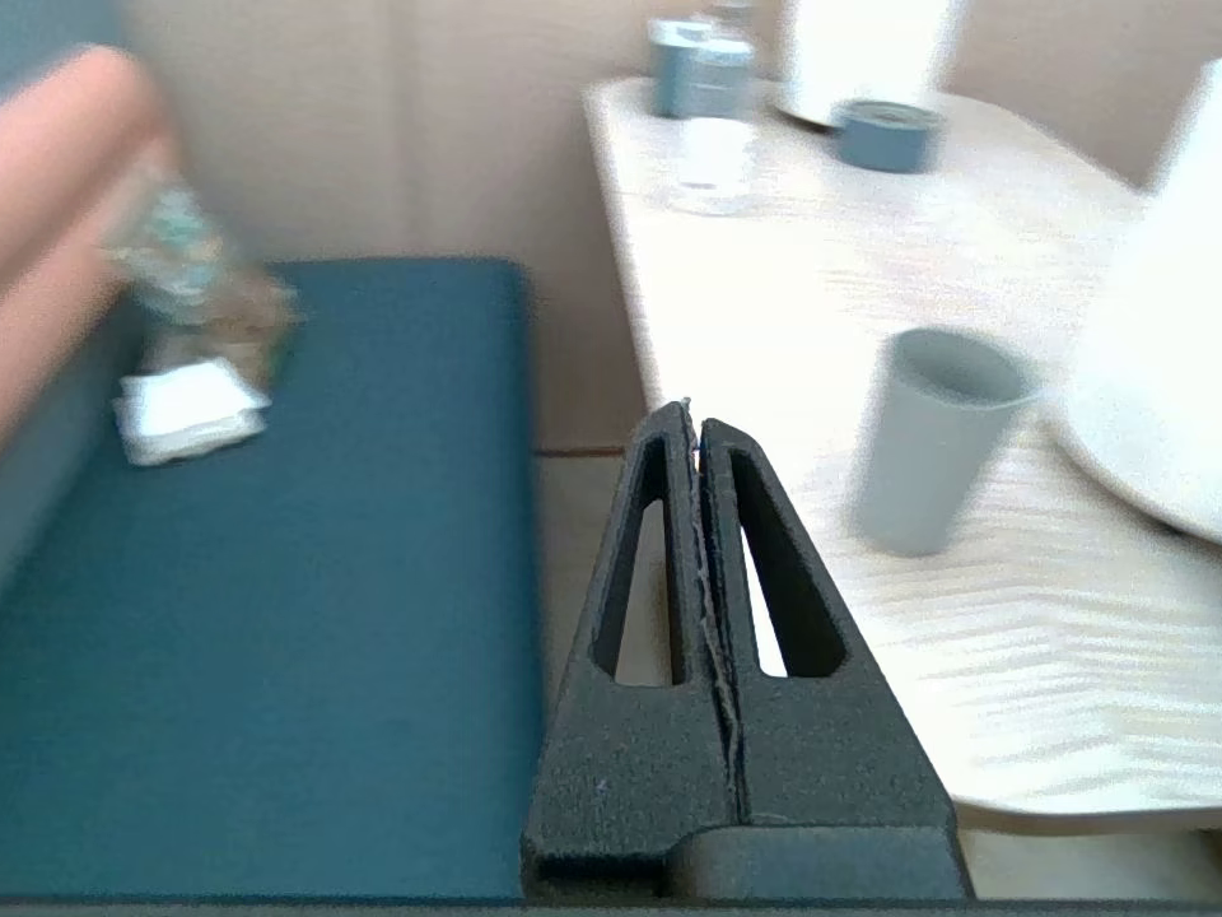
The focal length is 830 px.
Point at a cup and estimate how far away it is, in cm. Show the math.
Location: (933, 441)
Endpoints: (863, 533), (982, 335)
Size in the image = √((982 - 863)² + (533 - 335)²) = 231 px
Actual size ≈ 12.7 cm
Distance from the camera = focal length · actual size / size in the image = 830 · 12.7 / 231 = 45.6 cm
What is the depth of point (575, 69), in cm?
136.1
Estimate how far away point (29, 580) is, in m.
0.880
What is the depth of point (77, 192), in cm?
94.6
